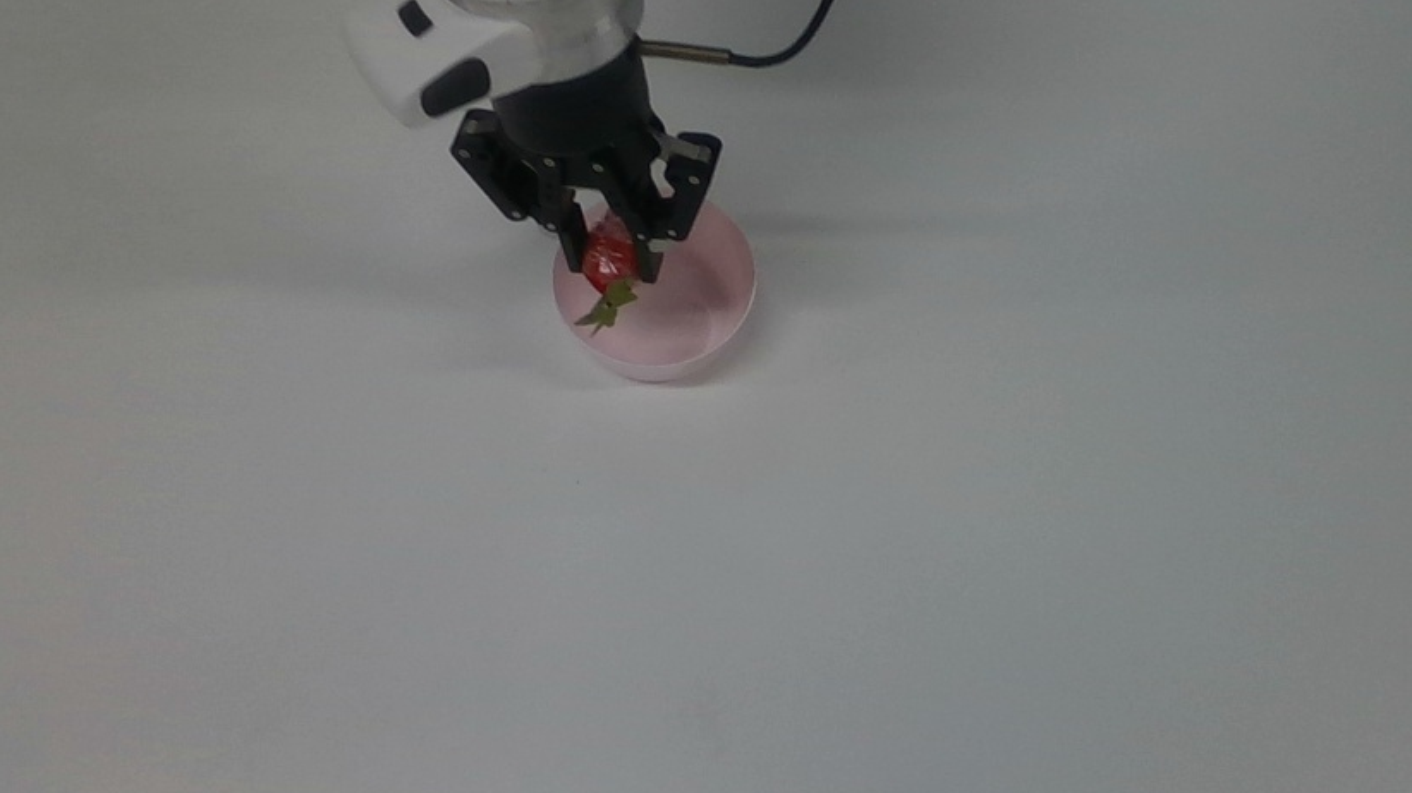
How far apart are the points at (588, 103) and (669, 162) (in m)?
0.070
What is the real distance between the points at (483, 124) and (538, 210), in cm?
5.9
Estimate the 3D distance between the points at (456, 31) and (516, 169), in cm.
17.0
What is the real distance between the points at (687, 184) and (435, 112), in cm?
14.2
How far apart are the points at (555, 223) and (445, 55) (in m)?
0.175
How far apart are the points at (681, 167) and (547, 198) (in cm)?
7.4
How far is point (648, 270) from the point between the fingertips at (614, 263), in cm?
2.7
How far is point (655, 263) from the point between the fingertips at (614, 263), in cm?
3.1
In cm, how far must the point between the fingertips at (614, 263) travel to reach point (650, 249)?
3.7
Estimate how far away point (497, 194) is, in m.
0.790
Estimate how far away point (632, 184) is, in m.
0.779
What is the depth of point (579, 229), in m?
0.827
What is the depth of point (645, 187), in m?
0.780
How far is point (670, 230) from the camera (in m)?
0.781
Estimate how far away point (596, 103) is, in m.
0.691
